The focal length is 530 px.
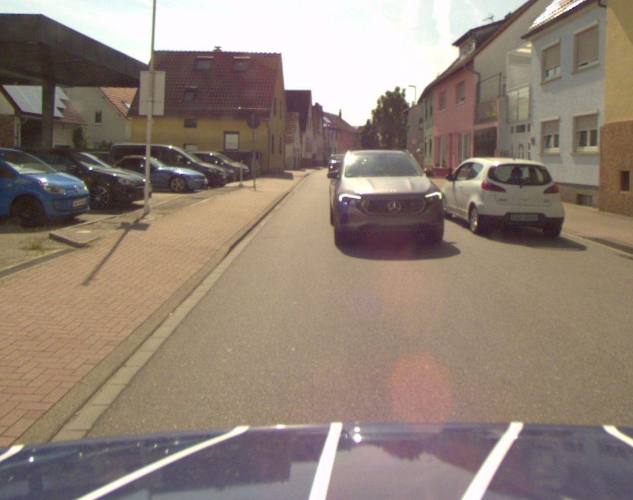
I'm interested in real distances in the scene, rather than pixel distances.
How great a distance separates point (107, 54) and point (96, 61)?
2.18 ft

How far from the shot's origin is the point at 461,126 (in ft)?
90.4

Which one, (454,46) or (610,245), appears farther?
(454,46)

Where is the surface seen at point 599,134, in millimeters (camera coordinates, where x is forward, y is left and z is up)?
(14881, -8325, 3352)

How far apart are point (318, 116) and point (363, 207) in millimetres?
67272

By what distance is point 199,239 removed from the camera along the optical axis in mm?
9917

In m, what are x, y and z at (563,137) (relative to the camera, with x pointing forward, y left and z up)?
(16.89, -8.21, 3.73)

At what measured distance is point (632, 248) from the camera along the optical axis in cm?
948

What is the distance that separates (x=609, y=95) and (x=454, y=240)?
23.9 ft

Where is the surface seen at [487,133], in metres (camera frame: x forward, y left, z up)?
(23.56, -7.88, 5.36)

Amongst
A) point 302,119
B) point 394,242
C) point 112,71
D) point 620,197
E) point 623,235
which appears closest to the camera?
point 394,242

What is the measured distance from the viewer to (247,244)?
10.1 meters

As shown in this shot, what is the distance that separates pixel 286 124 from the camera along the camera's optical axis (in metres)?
43.2

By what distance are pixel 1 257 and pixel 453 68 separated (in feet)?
92.8

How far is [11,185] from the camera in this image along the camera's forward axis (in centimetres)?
958

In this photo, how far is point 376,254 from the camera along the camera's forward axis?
8.93 metres

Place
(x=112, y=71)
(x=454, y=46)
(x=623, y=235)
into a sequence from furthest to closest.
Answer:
(x=454, y=46) → (x=112, y=71) → (x=623, y=235)

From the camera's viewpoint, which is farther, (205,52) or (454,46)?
(205,52)

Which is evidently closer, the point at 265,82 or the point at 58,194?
the point at 58,194

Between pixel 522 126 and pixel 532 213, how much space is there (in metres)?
14.7

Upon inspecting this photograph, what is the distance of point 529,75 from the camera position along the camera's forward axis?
21327 mm

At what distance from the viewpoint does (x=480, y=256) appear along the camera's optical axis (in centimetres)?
863

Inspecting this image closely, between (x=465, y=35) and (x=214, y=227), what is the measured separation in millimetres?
22307
